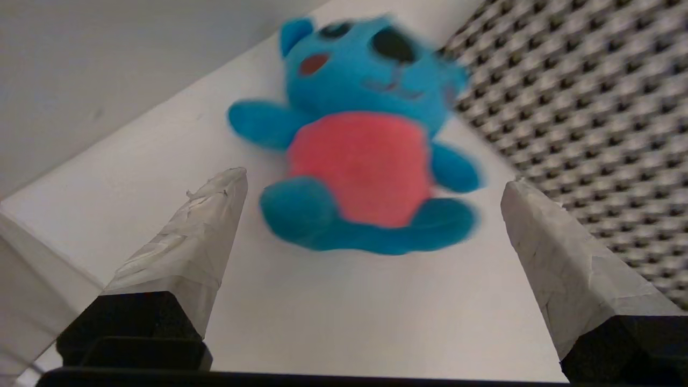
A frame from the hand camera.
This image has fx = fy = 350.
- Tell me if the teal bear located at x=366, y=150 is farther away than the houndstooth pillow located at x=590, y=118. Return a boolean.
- False
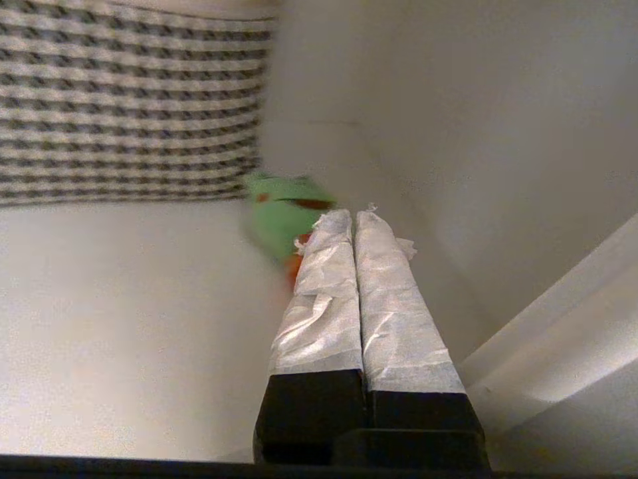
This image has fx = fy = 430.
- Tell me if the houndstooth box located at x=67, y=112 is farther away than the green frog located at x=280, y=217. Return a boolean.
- False
